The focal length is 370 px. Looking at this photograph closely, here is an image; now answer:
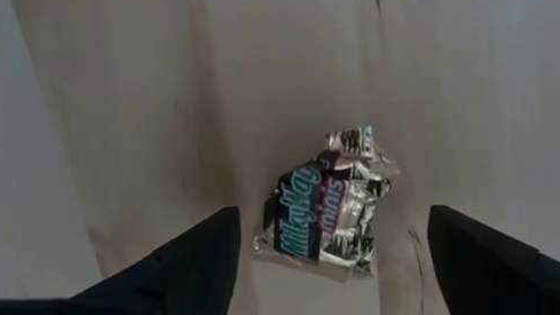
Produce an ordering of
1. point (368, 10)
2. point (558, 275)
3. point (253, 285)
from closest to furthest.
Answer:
point (558, 275) < point (368, 10) < point (253, 285)

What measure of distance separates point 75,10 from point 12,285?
0.09 metres

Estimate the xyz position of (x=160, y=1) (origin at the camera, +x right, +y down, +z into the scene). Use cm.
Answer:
(-3.2, -4.1, 9.9)

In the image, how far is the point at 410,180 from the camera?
0.11 meters

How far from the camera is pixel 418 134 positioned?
10.8 centimetres

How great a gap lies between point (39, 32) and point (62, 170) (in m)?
0.04

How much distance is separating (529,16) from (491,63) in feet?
0.05

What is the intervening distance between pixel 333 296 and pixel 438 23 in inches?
3.54

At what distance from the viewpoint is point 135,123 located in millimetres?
109

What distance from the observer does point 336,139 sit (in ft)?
0.34

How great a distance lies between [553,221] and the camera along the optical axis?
0.375 ft

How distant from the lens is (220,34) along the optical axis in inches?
3.99

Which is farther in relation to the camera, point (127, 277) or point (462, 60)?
point (462, 60)

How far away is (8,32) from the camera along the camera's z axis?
103mm

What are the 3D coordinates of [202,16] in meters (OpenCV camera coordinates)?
(-0.021, -0.038, 0.100)

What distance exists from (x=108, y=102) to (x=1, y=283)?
0.07 metres

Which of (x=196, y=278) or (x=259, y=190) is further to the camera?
(x=259, y=190)

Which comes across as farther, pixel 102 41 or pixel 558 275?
pixel 102 41

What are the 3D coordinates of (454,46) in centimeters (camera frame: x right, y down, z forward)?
(4.8, -3.1, 10.0)

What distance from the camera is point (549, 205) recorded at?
0.370ft

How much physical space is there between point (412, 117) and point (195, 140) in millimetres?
64

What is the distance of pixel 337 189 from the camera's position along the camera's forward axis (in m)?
0.10

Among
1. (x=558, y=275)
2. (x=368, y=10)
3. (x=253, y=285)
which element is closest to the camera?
(x=558, y=275)
